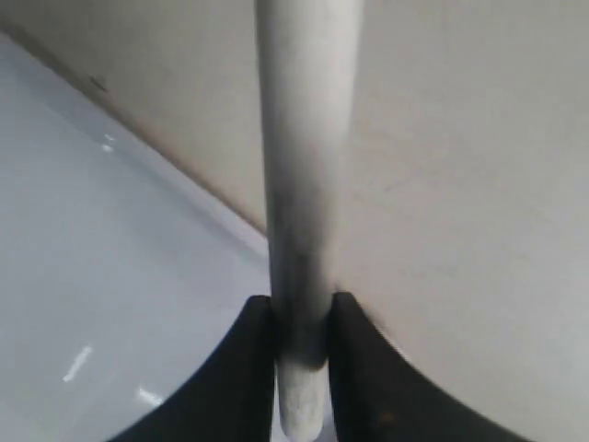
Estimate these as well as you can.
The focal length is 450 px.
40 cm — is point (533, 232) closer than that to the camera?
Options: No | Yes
Yes
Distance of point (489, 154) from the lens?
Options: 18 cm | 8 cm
18 cm
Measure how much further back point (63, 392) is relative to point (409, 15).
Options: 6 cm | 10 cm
6 cm
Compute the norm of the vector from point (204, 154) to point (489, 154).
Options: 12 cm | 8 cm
12 cm
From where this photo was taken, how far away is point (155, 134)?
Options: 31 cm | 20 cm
20 cm
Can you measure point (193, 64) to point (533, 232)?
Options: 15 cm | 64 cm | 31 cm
15 cm
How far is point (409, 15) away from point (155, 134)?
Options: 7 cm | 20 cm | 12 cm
12 cm
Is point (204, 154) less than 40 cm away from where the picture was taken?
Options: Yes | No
Yes
